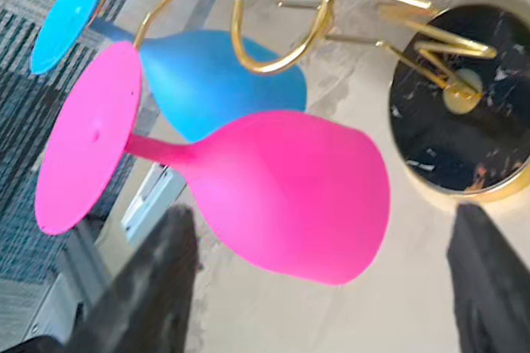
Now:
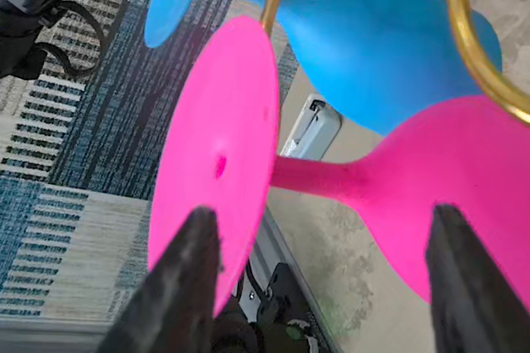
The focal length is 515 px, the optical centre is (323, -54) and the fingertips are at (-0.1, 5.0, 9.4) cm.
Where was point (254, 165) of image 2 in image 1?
[118, 137]
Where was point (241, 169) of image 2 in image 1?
[109, 139]
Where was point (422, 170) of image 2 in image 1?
[233, 155]
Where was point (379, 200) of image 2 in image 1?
[204, 173]
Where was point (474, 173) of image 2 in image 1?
[267, 156]
